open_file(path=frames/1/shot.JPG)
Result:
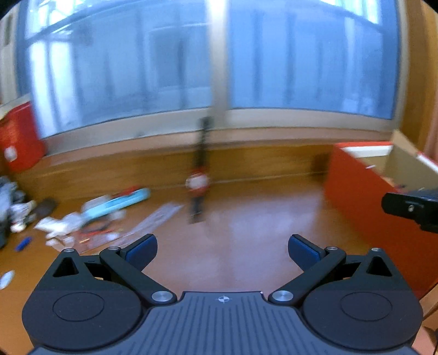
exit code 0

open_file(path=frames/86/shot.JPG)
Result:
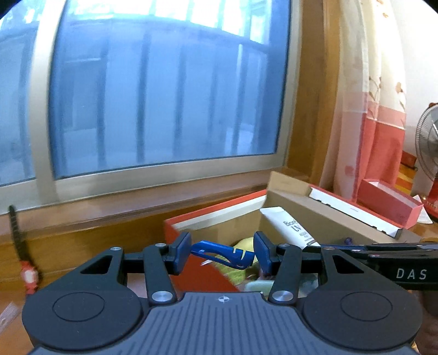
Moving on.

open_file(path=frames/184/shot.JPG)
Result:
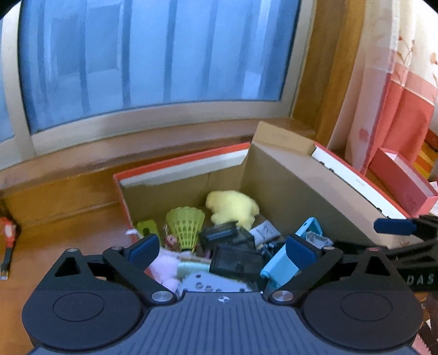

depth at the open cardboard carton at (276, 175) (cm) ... 33.8
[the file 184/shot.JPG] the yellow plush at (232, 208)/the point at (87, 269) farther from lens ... yellow plush at (232, 208)
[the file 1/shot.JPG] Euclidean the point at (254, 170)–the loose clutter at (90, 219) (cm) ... 38.4
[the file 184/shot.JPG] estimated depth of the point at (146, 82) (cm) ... 37.2
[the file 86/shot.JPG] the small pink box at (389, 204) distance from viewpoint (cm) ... 60.2
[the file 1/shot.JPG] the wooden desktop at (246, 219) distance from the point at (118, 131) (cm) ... 41.9
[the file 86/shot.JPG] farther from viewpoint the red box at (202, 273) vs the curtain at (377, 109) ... curtain
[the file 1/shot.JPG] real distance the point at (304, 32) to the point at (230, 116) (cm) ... 32.8
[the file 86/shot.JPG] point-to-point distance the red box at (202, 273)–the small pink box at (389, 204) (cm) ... 75.7
